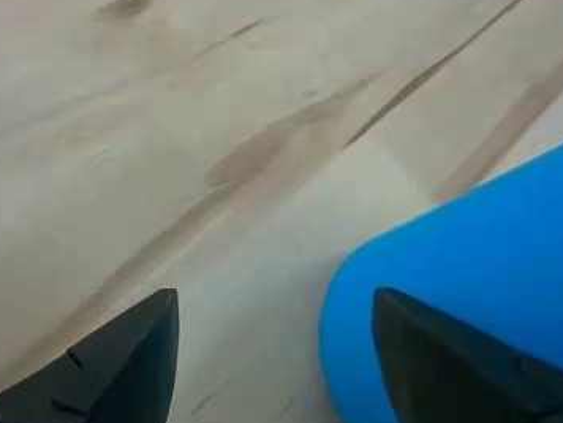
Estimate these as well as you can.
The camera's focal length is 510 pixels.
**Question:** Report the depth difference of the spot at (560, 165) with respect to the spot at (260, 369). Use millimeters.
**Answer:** -44 mm

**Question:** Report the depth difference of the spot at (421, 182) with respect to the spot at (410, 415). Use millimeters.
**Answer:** 101 mm

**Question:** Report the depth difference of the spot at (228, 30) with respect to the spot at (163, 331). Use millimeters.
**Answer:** 96 mm

